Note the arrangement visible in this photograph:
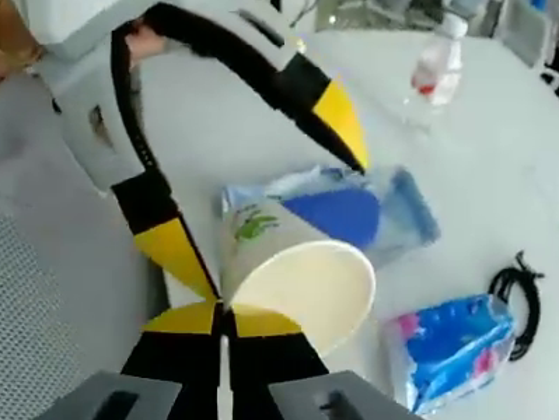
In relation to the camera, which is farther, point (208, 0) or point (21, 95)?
point (21, 95)

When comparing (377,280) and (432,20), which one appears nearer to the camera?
(377,280)

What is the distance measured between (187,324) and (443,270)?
0.280 m

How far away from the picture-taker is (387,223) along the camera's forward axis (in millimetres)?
287

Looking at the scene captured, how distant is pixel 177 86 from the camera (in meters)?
0.392

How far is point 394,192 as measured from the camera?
0.303 meters

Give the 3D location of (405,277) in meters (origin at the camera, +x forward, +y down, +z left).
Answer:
(0.272, 0.069, -0.126)

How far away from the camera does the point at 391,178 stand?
12.24 inches

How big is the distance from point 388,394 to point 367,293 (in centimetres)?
15.5

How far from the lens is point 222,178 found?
31.2cm

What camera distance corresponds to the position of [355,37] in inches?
21.05

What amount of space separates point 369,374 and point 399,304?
71 mm

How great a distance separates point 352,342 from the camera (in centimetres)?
23.6

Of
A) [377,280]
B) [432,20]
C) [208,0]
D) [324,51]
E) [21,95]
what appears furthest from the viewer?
[432,20]

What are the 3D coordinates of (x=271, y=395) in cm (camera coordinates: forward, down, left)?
(5.7, 4.2, 0.0)

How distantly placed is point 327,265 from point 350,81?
39.2 centimetres

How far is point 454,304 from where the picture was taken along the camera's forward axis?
25.1 cm

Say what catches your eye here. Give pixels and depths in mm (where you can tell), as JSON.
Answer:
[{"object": "bench", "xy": [533, 172]}, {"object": "clear plastic bottle", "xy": [436, 67]}, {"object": "paper cup", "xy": [297, 270], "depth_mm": 122}, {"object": "soft blue tissue pack", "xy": [453, 350]}, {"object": "flat clear plastic pouch", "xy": [350, 210]}, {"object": "coiled black cable", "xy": [517, 300]}]
